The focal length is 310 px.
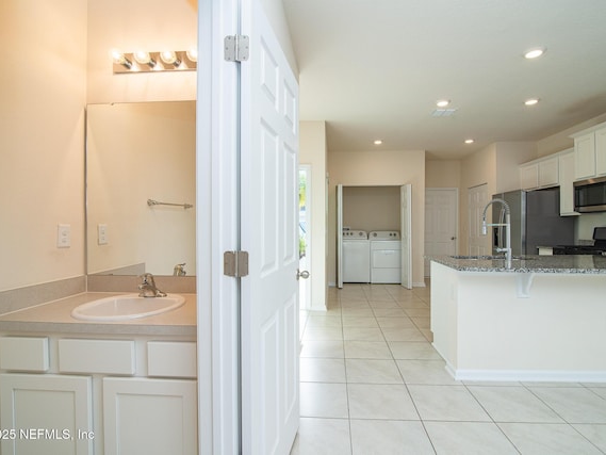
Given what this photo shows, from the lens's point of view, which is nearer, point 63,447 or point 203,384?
point 203,384

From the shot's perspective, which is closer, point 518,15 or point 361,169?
point 518,15

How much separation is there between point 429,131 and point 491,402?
3.75 metres

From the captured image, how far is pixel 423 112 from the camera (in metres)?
3.86

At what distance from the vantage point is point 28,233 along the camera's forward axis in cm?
148

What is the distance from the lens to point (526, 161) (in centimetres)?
504

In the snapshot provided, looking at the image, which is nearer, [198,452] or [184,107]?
[198,452]

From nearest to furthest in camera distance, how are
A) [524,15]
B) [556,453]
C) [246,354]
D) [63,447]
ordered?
[246,354]
[63,447]
[556,453]
[524,15]

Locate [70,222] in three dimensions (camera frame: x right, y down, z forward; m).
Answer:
(-1.21, -0.03, 1.69)

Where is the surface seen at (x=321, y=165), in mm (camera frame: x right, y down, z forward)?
(254, -838, 4227)

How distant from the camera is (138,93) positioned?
1.83 m

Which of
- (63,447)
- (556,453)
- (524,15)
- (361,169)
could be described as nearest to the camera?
(63,447)

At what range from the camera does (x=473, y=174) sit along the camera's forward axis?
6.02 m

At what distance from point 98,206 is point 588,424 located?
312cm

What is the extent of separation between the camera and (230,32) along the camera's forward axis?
1.07 meters

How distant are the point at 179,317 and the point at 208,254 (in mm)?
412

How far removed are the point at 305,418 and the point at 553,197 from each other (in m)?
4.34

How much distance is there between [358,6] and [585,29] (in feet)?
5.44

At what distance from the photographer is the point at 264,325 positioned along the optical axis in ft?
3.95

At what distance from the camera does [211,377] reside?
3.53 ft

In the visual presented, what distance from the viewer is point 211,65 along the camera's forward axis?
1.06 metres

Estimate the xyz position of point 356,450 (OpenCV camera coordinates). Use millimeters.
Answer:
(287, 1188, 1650)

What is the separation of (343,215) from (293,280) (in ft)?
17.1
